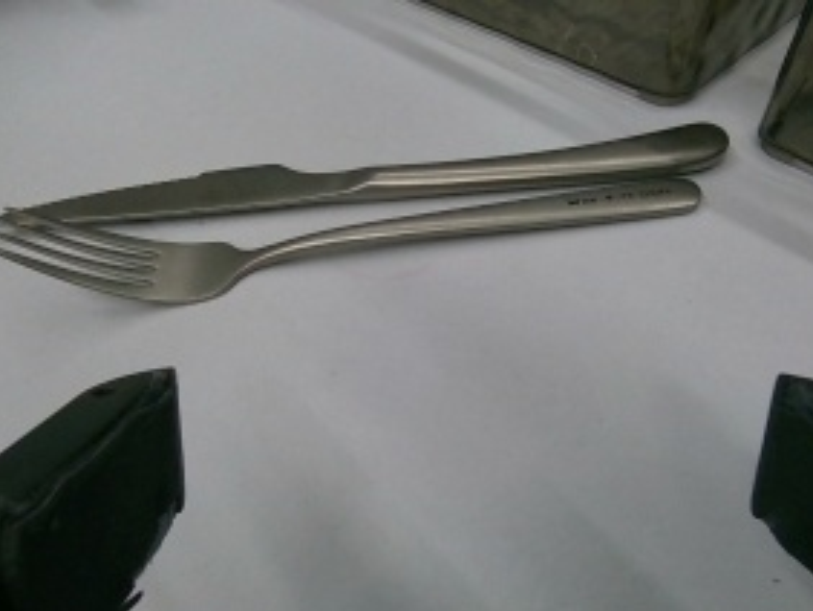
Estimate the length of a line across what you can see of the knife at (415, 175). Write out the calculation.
Real span ~ 21.8 cm
Opposite edges: (30, 212), (728, 146)
Span in pixels = sqrt((728 - 30)**2 + (212 - 146)**2) = 701 px
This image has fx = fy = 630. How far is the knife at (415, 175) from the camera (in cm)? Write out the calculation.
Depth = focal length * real span / span in pixels = 630 * 21.8 / 701 = 19.6 cm
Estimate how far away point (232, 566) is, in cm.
12.9
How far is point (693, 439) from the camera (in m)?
0.13
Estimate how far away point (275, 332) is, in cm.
16.5
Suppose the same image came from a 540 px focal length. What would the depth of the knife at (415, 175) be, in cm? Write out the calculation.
Depth = focal length * real span / span in pixels = 540 * 21.8 / 701 = 16.8 cm
